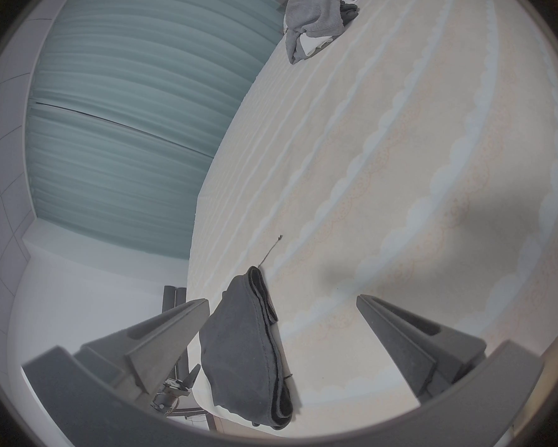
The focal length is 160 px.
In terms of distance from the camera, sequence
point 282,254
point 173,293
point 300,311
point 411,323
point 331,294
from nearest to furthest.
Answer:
point 411,323
point 331,294
point 300,311
point 282,254
point 173,293

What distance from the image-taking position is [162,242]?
1.921 m

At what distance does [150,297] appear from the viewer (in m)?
1.781

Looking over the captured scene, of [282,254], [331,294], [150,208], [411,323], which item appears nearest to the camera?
[411,323]

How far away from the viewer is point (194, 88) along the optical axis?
3.275 feet

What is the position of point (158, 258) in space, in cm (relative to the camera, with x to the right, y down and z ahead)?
(-172.7, 51.8, 198.9)

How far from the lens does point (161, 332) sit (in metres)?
0.048

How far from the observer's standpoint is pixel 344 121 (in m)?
0.167

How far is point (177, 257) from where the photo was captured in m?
2.182

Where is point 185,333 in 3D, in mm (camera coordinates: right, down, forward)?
(-45, 54, 64)

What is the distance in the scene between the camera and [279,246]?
214 millimetres

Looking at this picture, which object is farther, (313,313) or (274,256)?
(274,256)

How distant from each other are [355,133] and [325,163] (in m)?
0.049

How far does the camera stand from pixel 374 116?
0.134m

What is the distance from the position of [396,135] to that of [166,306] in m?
2.458

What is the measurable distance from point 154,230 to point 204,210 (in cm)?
152.7

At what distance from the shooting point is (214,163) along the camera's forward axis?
107.7cm

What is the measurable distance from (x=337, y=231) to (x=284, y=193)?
0.112 metres

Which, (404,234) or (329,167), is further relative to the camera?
(329,167)

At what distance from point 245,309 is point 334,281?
0.139m

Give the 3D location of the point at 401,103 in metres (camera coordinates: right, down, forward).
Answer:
(0.118, -0.114, 0.109)

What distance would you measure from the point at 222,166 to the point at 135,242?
6.756 feet

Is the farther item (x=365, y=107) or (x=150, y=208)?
(x=150, y=208)
